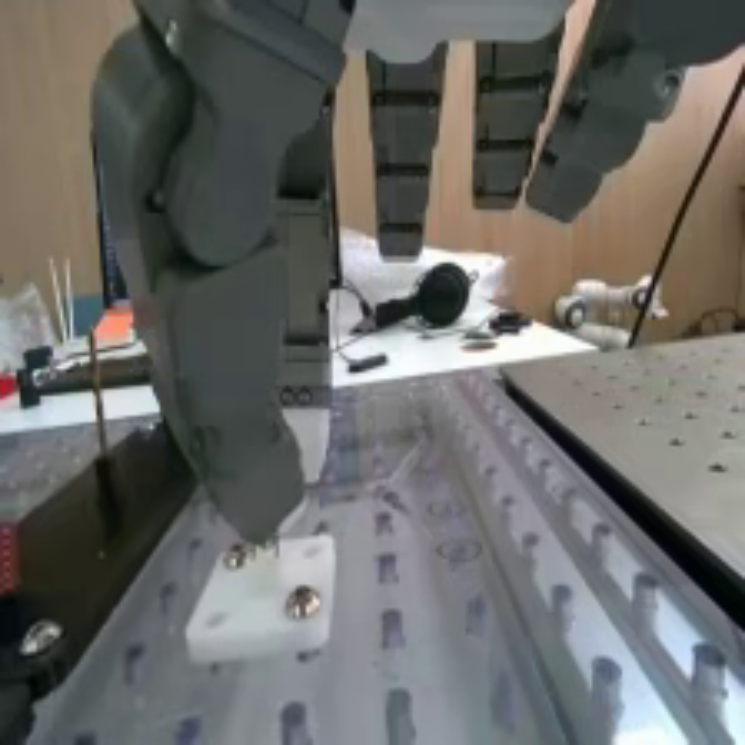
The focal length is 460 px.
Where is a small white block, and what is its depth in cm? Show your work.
Location: (257, 620)
Opposite edges: (196, 607), (331, 591)
Apparent size = sqrt((331 - 196)^2 + (607 - 591)^2) = 136 px
True size: about 4.0 cm
Depth = focal length * true size / apparent size = 460 * 4.0 / 136 = 13.5 cm
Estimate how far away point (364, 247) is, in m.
1.041
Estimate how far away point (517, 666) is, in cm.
11.4
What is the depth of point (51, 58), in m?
2.489
